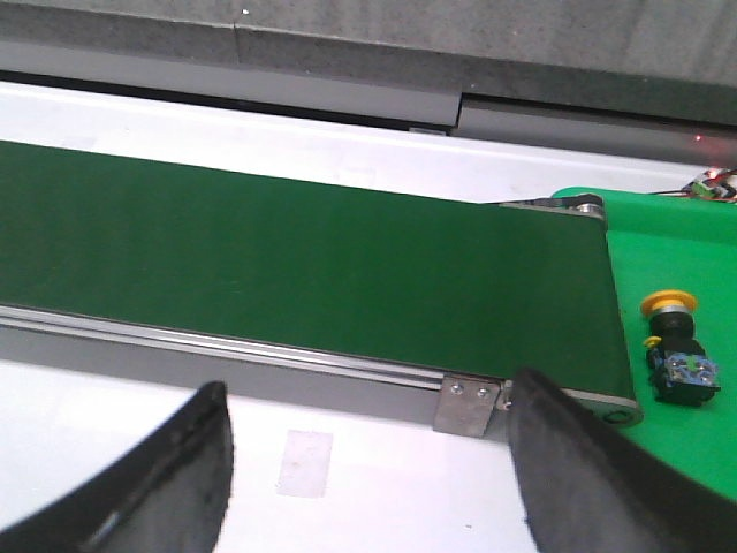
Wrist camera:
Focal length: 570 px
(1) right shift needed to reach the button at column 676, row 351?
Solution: Yes
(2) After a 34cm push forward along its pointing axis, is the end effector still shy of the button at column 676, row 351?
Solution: No
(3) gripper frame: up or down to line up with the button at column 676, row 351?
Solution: Down
